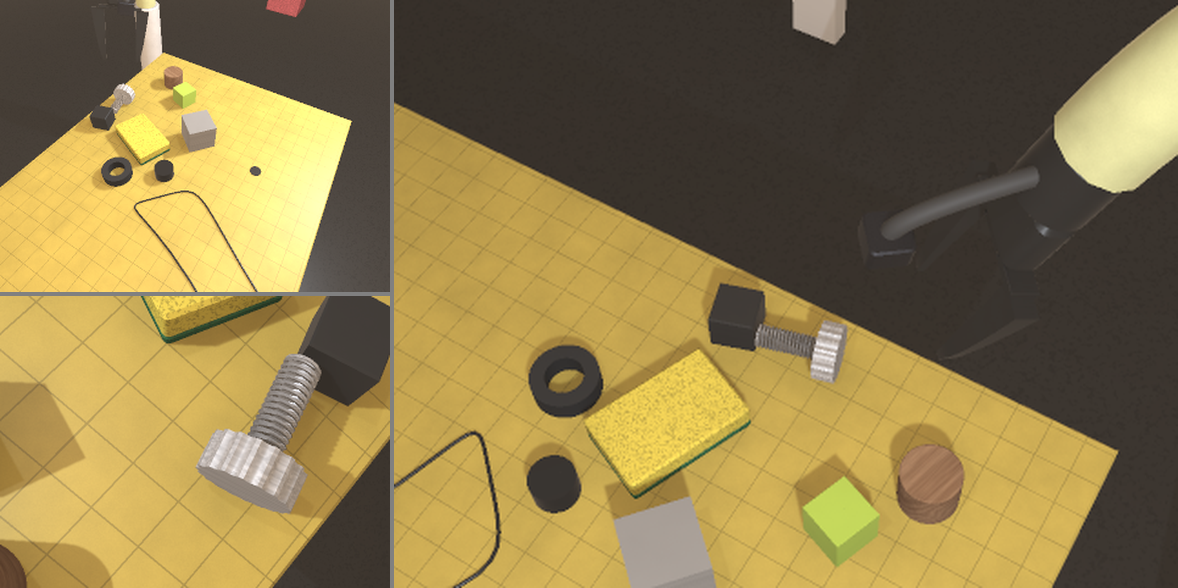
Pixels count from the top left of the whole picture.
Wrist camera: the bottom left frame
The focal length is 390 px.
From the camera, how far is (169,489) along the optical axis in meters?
0.199

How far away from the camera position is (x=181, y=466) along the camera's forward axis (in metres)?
0.202

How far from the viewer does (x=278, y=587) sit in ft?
3.471

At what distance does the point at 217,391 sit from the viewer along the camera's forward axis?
21.2 centimetres

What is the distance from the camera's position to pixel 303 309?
226 millimetres

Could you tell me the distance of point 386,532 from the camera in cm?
110.8
